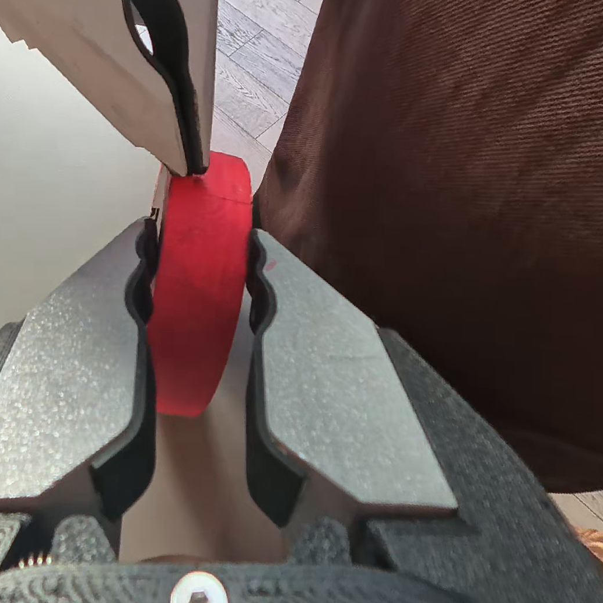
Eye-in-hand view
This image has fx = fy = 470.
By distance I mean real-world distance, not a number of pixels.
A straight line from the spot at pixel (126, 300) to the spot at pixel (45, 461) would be 1.6 inches long.
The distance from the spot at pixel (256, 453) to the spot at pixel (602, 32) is 5.2 inches.
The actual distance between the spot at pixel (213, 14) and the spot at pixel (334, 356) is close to 3.6 inches.
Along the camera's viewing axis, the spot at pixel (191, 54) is 4.3 inches out.
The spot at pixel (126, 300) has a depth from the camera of 3.7 inches.
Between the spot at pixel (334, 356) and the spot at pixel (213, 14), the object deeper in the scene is the spot at pixel (213, 14).
